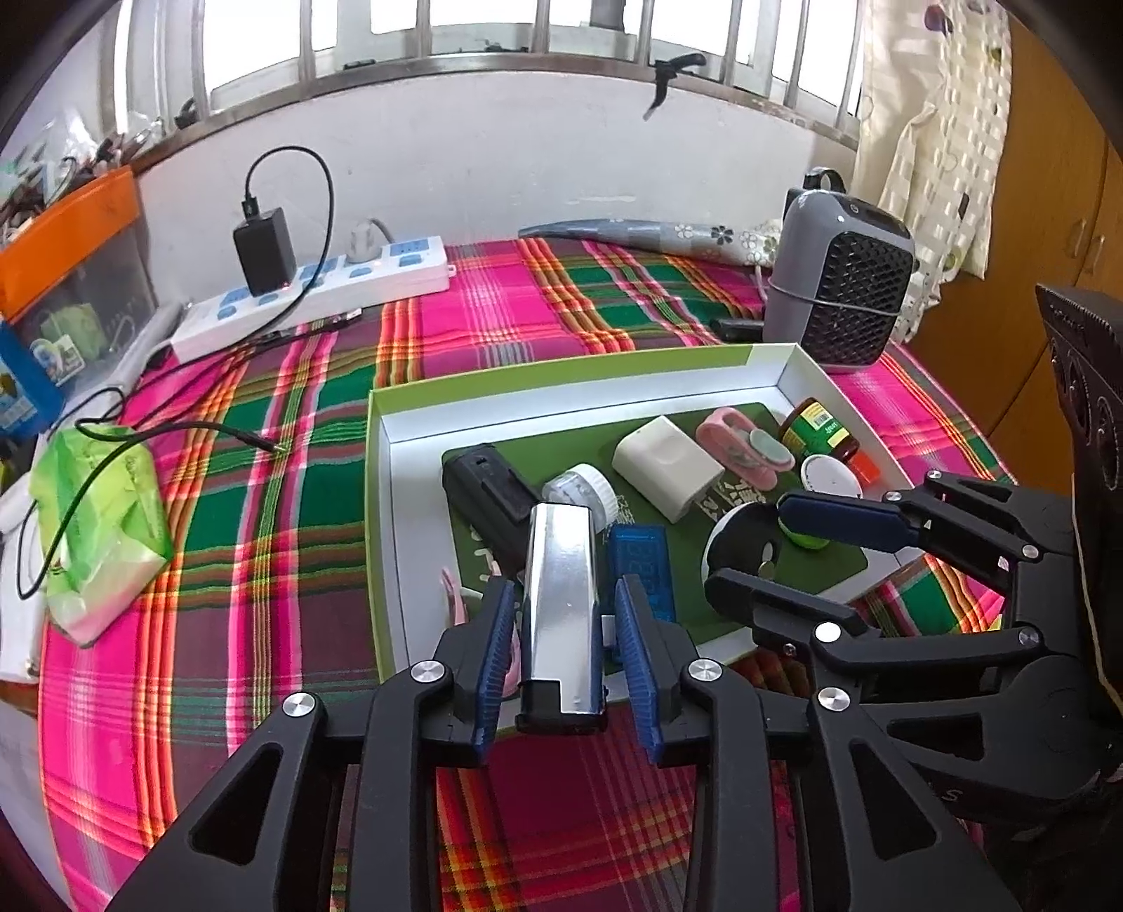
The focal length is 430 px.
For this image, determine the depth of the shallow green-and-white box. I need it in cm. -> Depth: 17.9 cm.
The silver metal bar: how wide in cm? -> roughly 2.2 cm
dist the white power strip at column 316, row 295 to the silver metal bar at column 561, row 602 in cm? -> Approximately 29.9 cm.
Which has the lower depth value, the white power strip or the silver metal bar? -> Pretty sure it's the silver metal bar.
